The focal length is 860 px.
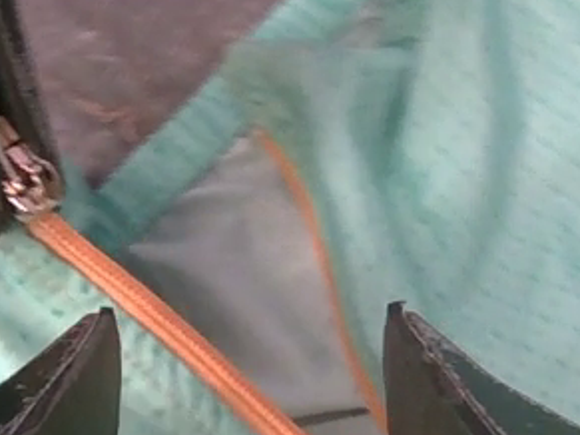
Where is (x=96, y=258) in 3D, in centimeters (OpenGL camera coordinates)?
(-3.7, -0.8, -16.5)

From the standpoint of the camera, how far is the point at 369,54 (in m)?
0.241

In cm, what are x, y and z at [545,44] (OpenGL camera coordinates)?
(7.4, 5.0, -25.3)

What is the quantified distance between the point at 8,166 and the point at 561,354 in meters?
0.147

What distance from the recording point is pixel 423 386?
0.111 metres

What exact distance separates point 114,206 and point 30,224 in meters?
0.106

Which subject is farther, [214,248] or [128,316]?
[214,248]

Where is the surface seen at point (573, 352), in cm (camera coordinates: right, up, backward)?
(7.3, -3.5, -22.3)

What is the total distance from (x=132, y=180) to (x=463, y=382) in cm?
17.8

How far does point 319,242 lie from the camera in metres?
0.255

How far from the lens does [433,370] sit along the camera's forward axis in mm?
112

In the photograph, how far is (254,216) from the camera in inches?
10.29

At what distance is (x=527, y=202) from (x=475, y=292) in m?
0.032

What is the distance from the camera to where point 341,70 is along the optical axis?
0.773 ft

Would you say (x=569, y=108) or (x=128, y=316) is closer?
(x=128, y=316)

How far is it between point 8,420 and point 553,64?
20.2cm

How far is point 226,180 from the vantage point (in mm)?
266

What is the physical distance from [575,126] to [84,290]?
15.3 cm

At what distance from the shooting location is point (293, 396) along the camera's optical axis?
0.236 metres

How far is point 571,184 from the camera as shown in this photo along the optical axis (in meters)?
0.250
